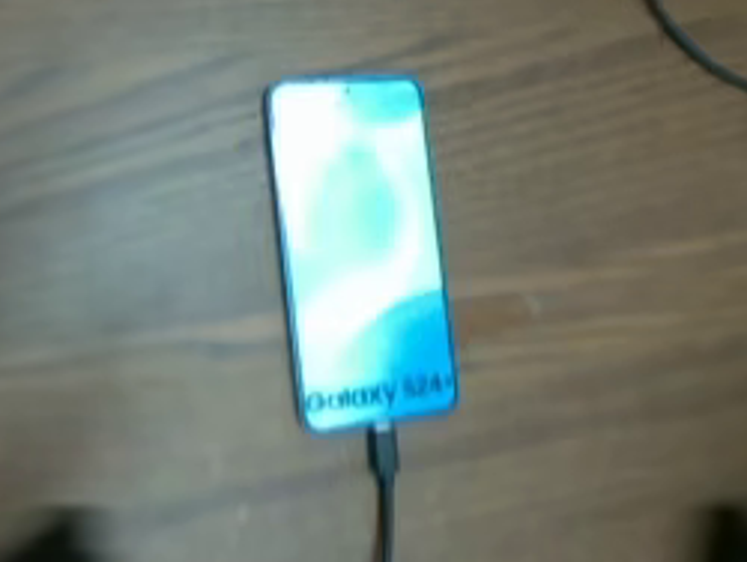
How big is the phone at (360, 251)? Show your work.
True size ≈ 15.7 cm
Opposite edges: (341, 79), (381, 424)
Size in the image = √((381 − 341)² + (424 − 79)²) = 347 px
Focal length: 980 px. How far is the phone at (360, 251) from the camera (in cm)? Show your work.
Distance from the camera = focal length × true size ÷ size in the image = 980 × 15.7 ÷ 347 = 44.3 cm
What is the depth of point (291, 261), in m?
0.432
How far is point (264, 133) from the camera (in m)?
0.441
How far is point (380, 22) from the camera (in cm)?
46.7
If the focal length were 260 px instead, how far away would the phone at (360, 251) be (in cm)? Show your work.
Distance from the camera = focal length × true size ÷ size in the image = 260 × 15.7 ÷ 347 = 11.8 cm
